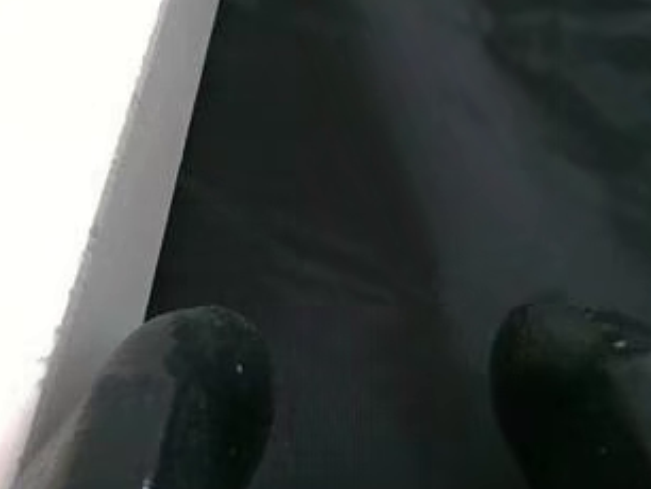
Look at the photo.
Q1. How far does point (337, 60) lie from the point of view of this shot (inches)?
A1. 7.5

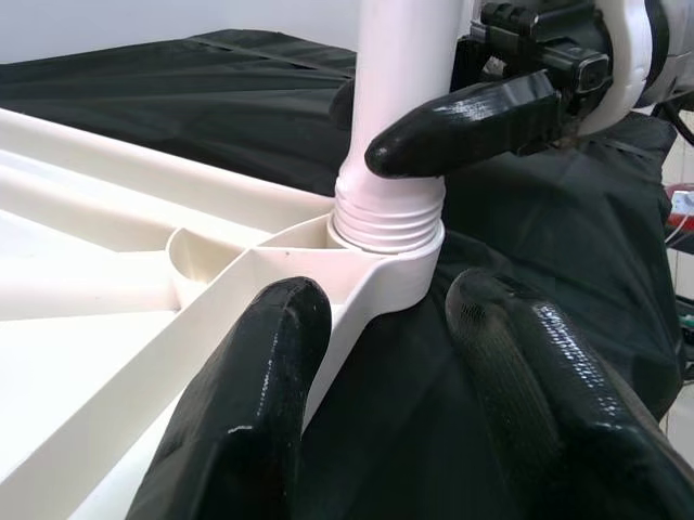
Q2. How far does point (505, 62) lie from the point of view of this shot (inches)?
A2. 7.0

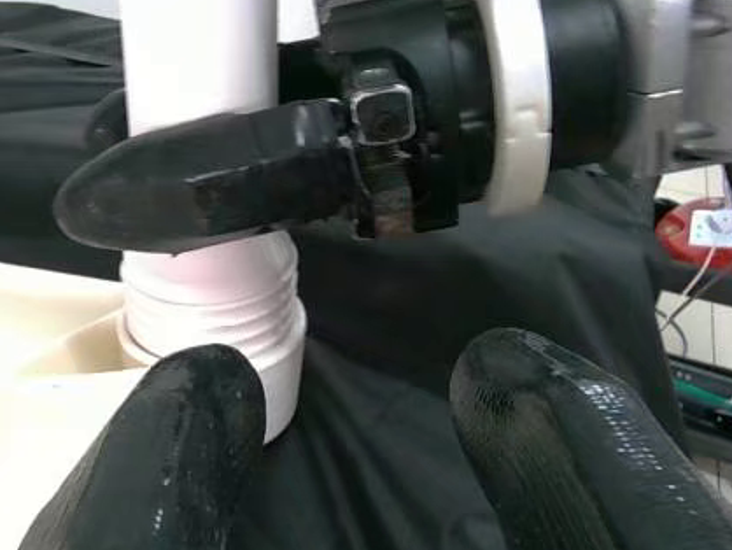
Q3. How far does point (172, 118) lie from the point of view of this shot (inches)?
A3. 6.5

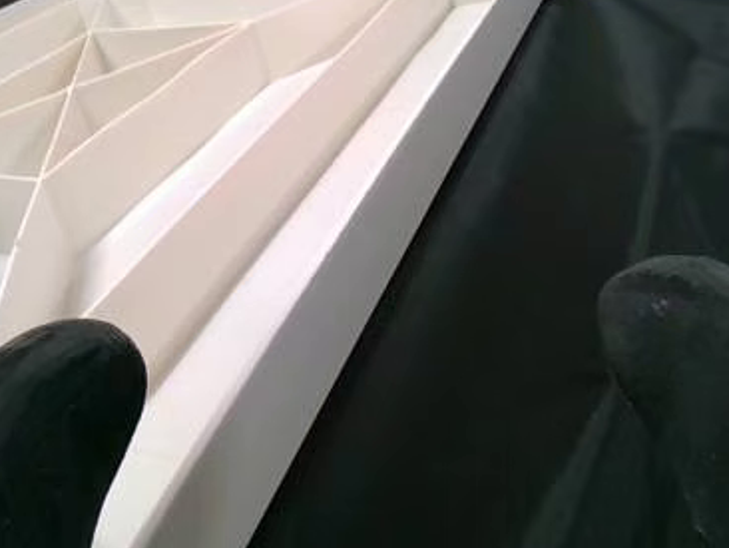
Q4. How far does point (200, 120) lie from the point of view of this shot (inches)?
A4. 13.5

